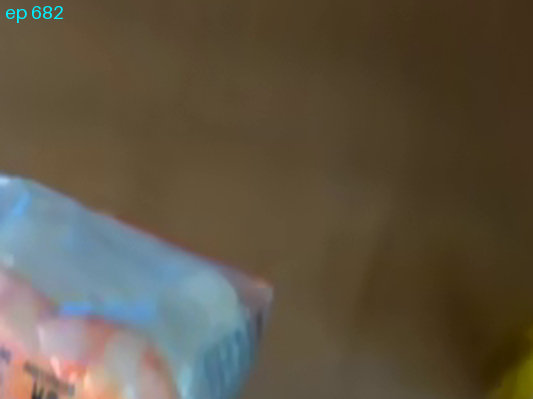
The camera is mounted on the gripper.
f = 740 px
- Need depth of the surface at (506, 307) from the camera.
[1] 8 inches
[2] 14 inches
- 2
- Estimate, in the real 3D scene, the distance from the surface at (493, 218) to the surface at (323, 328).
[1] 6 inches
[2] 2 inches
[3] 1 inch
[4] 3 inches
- 4
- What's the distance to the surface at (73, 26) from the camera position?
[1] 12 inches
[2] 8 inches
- 1
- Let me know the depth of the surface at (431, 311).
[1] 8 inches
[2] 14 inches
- 2
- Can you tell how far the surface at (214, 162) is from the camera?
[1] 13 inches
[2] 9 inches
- 1
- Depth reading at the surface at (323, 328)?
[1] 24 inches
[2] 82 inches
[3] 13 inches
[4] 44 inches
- 3
